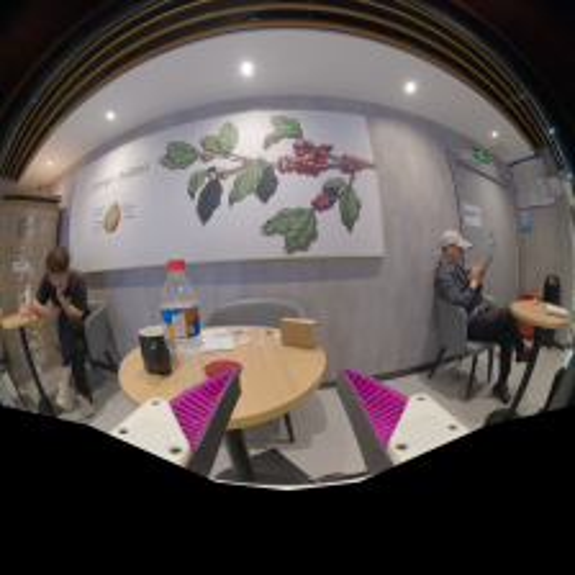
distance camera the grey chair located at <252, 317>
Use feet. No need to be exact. 4
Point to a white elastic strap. Not in this picture
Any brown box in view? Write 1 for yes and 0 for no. 1
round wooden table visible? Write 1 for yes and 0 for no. 1
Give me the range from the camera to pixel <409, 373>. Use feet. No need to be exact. 5
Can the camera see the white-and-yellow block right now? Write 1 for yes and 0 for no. 0
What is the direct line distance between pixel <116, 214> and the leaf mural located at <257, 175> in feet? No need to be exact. 4
